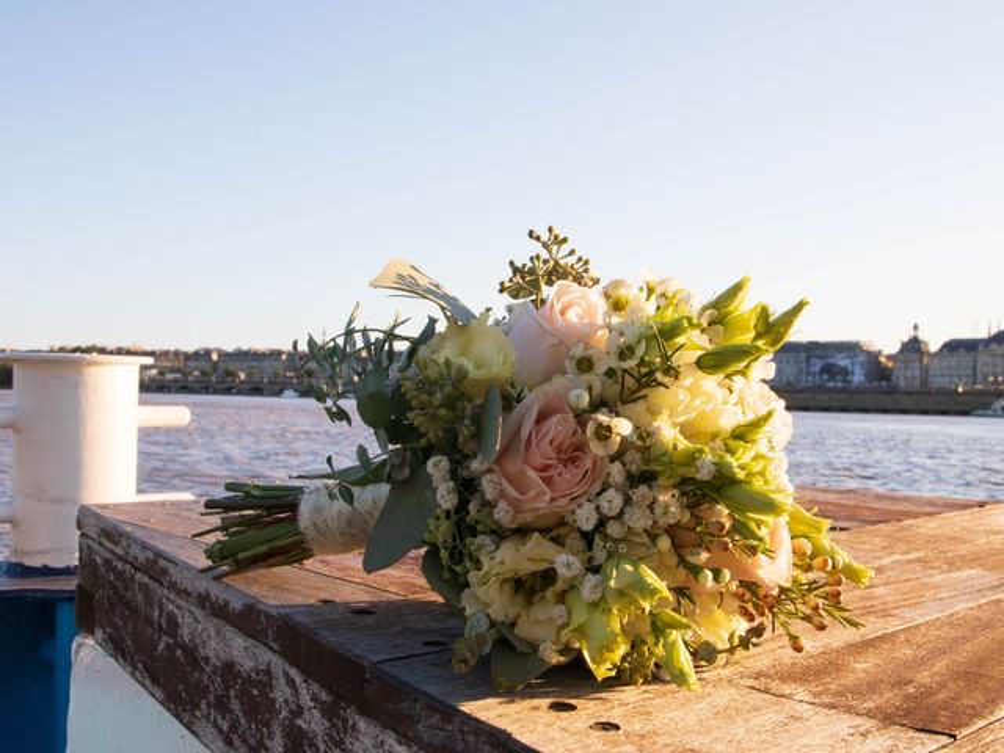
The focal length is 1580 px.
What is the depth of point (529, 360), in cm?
80.3
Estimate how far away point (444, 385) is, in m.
0.782
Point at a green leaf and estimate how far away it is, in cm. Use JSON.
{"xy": [400, 521], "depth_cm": 82.7}
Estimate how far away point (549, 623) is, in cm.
76.5
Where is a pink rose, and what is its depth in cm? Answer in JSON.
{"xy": [546, 458], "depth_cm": 77.3}
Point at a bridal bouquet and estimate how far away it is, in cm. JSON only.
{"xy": [565, 474], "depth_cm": 76.9}
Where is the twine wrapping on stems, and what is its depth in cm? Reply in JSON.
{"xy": [339, 518], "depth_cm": 91.4}
